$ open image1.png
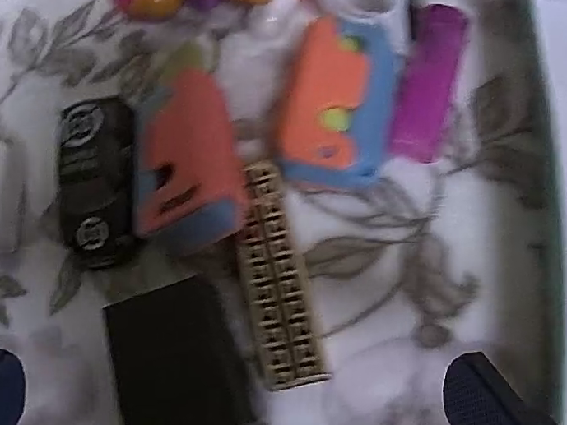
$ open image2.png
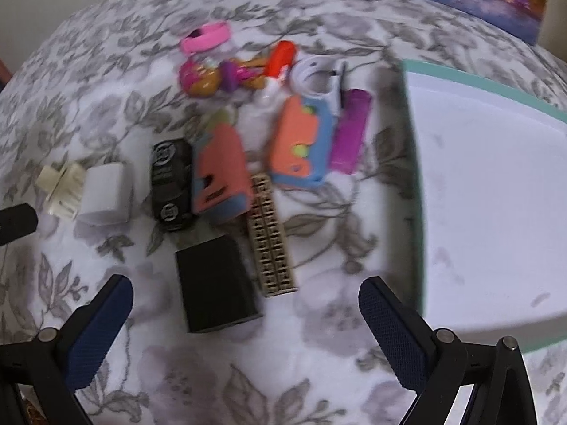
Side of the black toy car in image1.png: left.
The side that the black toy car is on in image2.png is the left.
